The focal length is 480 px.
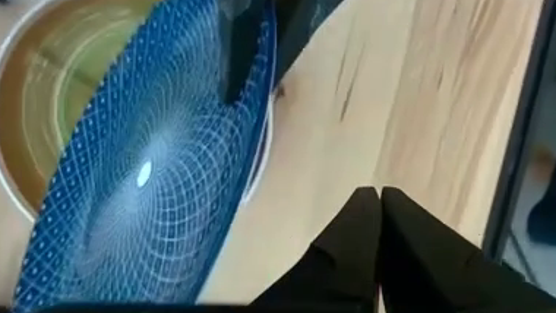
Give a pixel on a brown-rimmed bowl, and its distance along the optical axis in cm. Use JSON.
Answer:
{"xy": [53, 81], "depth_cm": 33.8}

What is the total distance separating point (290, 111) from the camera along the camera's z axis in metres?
0.360

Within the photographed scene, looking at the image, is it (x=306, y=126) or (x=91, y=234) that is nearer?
(x=91, y=234)

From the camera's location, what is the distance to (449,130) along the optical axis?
35.7 cm

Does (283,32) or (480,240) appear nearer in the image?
(283,32)

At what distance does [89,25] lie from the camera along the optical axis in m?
0.335

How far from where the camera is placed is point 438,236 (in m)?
0.079

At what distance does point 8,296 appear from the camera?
381 millimetres

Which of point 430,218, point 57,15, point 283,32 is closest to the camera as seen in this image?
point 430,218

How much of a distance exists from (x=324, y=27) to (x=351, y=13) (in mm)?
23

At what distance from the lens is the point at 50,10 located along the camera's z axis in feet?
1.062

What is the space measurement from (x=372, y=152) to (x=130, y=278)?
8.86 inches

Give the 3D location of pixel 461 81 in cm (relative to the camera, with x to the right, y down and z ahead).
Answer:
(14.2, -5.8, 35.3)

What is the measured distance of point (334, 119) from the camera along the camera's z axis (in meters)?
0.359

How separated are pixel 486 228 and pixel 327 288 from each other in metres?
0.345

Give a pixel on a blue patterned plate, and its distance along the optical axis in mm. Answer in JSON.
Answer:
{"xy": [147, 190], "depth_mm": 190}

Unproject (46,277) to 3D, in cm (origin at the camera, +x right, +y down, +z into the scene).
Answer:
(-9.4, 4.9, 20.5)

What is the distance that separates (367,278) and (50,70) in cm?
32.8

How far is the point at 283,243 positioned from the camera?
372mm
